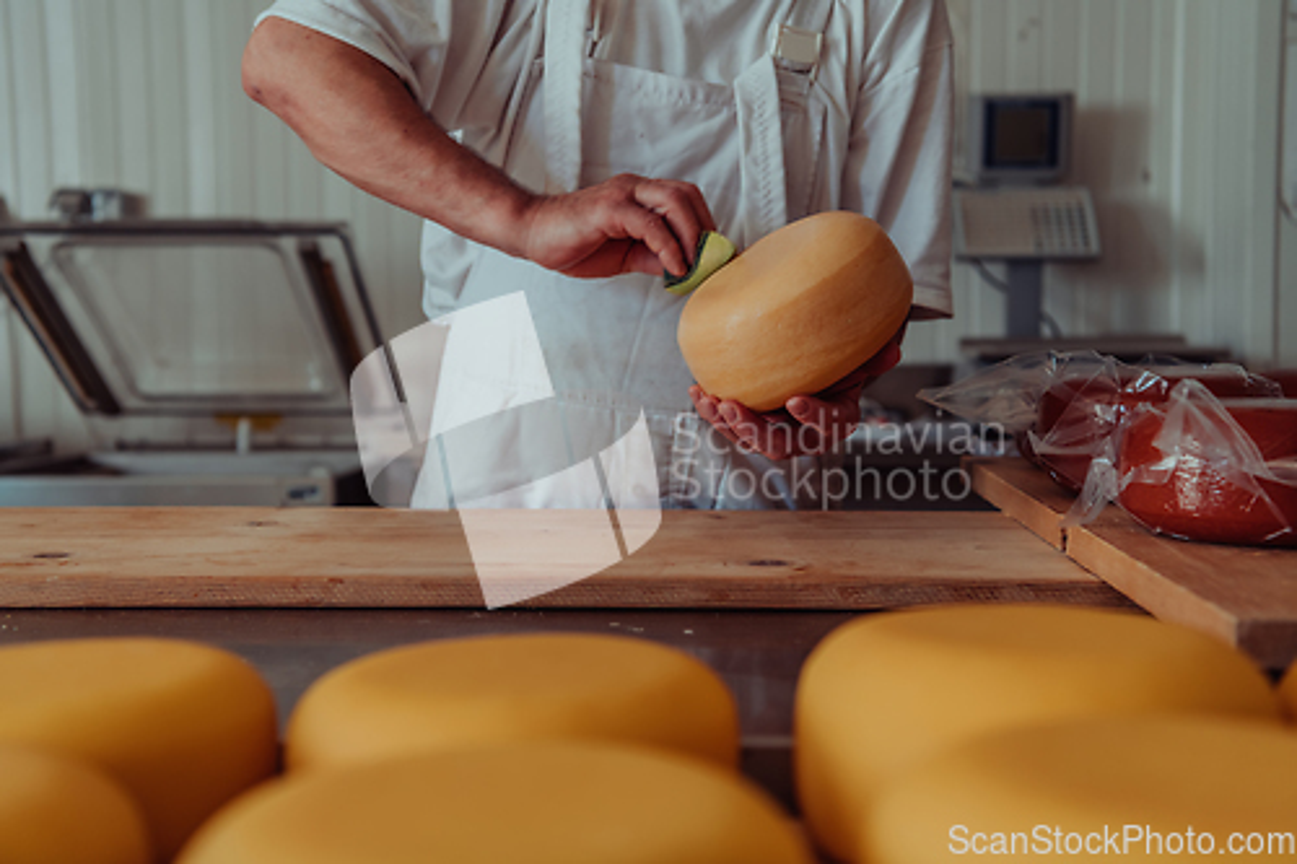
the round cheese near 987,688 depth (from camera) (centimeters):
72
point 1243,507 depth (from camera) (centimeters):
99
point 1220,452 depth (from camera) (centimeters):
98
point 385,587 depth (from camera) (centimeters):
101
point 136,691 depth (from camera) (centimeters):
73
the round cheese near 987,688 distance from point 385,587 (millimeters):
451
